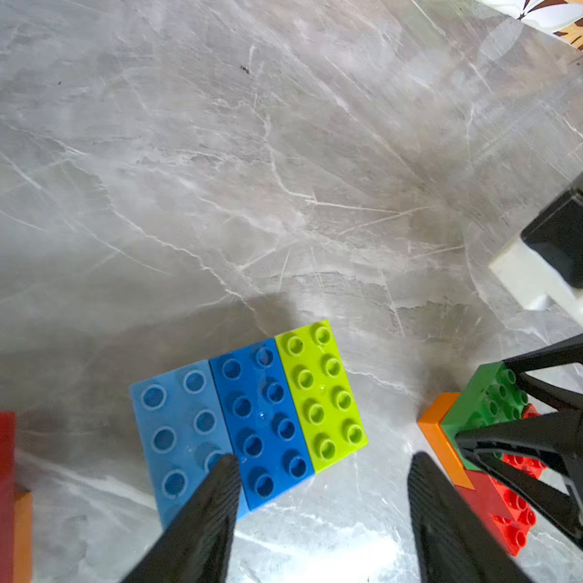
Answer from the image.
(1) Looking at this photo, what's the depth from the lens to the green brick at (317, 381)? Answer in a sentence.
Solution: Measured from the camera, the green brick at (317, 381) is 16.4 cm away.
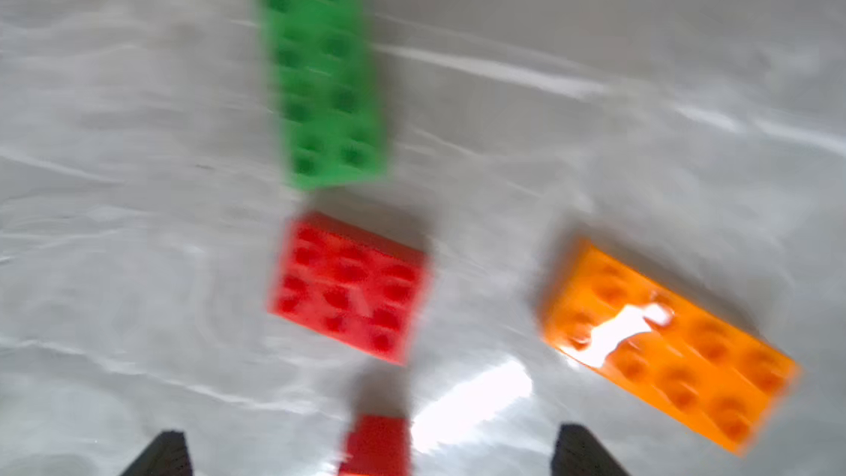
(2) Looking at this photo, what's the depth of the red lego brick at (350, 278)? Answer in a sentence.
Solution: Measured from the camera, the red lego brick at (350, 278) is 16.6 cm away.
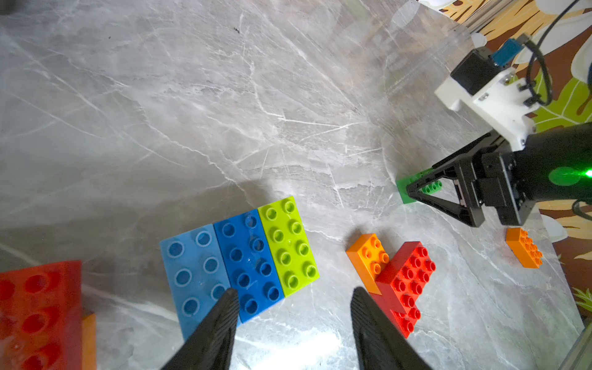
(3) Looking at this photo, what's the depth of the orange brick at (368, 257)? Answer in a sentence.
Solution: Measured from the camera, the orange brick at (368, 257) is 21.1 cm away.
